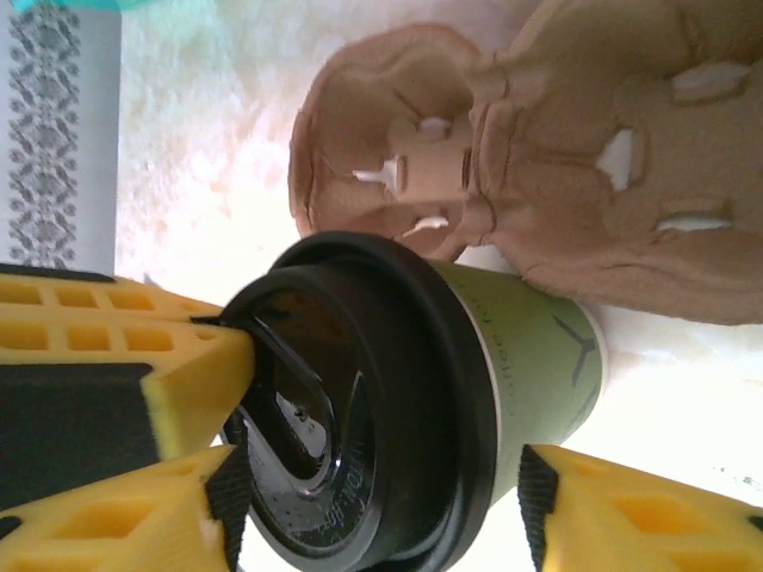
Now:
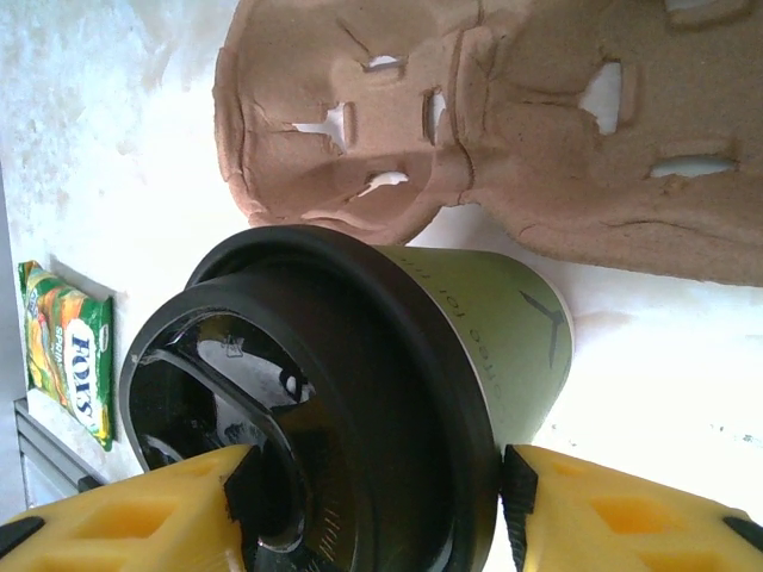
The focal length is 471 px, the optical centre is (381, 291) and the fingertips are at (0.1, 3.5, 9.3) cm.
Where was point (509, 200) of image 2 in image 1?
[520, 243]
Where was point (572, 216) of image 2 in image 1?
[572, 258]
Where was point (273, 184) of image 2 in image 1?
[333, 222]
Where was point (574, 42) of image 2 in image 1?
[589, 112]
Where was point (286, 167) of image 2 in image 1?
[345, 208]
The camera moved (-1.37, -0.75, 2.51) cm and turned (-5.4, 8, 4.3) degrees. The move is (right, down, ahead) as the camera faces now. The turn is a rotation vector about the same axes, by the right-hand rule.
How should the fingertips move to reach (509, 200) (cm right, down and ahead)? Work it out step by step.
Match in image 1: (520, 243)
Lens distortion: small
With the camera's turn undone = (520, 243) rotated by (5.4, -8, -4.3) degrees = (447, 192)
Shift in x = 447 − 509 = -62 px
Pixels from centre = 447 − 381 = 66 px
Depth = (focal length × move right − pixels from centre × move ahead) ÷ shift = (471 × (-1.37) − 66 × 2.51) ÷ (-62) = (-645.27 − 165.66) ÷ (-62) = -810.93 ÷ (-62) = 13.1 cm
Right of the camera = (x − centre x) × depth ÷ focal length = (509 − 381) × 13.1 ÷ 471 = 3.6 cm
Down from the camera = (y − centre y) × depth ÷ focal length = (200 − 291) × 13.1 ÷ 471 = -2.5 cm
From the fingertips = (right, down, depth) − fingertips = (3.6, -2.5, 13.1) − (0.1, 3.5, 9.3) = (3.5, -6.0, 3.8) cm
Between the fingers? no
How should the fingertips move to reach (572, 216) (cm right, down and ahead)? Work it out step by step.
Match in image 1: (572, 258)
Lens distortion: small
With the camera's turn undone = (572, 258) rotated by (5.4, -8, -4.3) degrees = (496, 204)
Shift in x = 496 − 572 = -76 px
Pixels from centre = 496 − 381 = 115 px
Depth = (focal length × move right − pixels from centre × move ahead) ÷ shift = (471 × (-1.37) − 115 × 2.51) ÷ (-76) = (-645.27 − 288.65) ÷ (-76) = -933.92 ÷ (-76) = 12.3 cm
Right of the camera = (x − centre x) × depth ÷ focal length = (572 − 381) × 12.3 ÷ 471 = 5.0 cm
Down from the camera = (y − centre y) × depth ÷ focal length = (216 − 291) × 12.3 ÷ 471 = -2.0 cm
From the fingertips = (right, down, depth) − fingertips = (5.0, -2.0, 12.3) − (0.1, 3.5, 9.3) = (4.9, -5.5, 3.0) cm
Between the fingers? no
